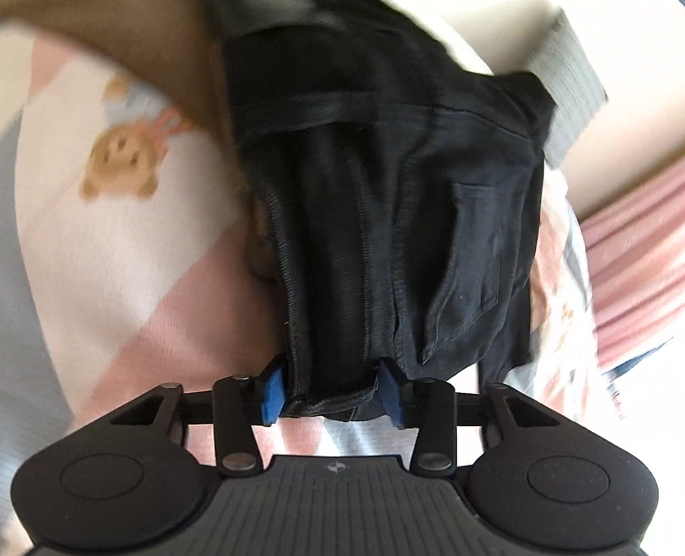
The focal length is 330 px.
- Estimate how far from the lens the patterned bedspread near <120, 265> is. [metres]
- 0.101 metres.
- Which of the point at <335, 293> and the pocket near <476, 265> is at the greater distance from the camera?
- The pocket near <476, 265>.
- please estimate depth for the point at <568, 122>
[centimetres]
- 77.6 centimetres.
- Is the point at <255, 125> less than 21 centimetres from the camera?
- Yes.
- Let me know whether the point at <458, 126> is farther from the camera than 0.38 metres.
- No.
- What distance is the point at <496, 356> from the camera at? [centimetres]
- 34.2 centimetres.
